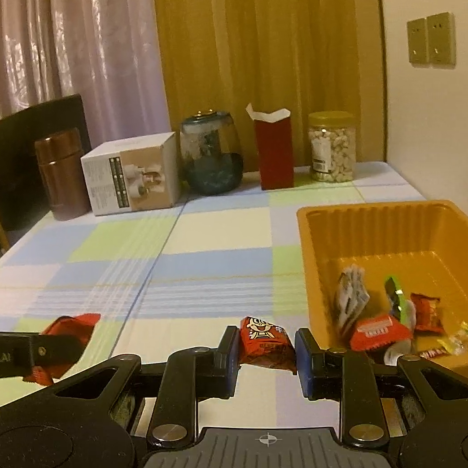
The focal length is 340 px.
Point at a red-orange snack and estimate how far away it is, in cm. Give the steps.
Location: (267, 347)
Edge pixels: (264, 367), (272, 324)
Size in the image = √((272 - 264)² + (367 - 324)²) = 44 px
Real size ≈ 1.8 cm
Distance = focal length × real size / size in the image = 340 × 1.8 / 44 = 13.9 cm
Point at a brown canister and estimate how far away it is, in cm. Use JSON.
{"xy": [60, 152], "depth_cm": 60.6}
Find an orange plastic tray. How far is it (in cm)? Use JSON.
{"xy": [436, 251], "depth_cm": 41.3}
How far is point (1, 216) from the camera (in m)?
0.888
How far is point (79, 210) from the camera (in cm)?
67.3
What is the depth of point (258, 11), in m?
0.594
